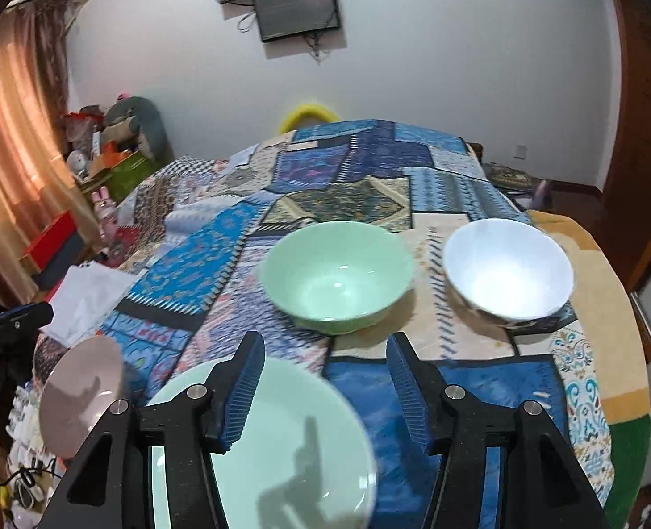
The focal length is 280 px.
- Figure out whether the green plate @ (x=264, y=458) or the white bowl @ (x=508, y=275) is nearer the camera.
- the green plate
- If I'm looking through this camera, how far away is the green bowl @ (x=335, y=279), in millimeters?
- approx. 310 millimeters
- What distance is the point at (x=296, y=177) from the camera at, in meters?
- approx. 0.573 meters
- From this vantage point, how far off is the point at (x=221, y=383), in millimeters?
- approx. 79 millimeters
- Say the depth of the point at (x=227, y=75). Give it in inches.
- approx. 46.9 inches
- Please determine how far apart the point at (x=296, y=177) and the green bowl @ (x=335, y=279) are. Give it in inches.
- approx. 13.5 inches
